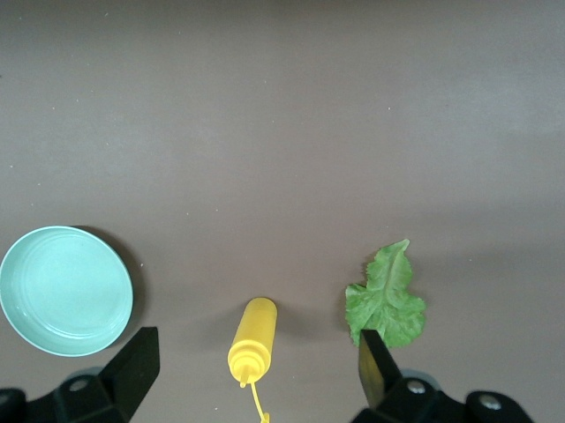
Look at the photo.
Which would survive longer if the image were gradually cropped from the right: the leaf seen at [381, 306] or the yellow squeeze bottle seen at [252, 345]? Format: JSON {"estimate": "the yellow squeeze bottle"}
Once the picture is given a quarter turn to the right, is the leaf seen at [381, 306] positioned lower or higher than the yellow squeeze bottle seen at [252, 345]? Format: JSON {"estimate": "lower"}
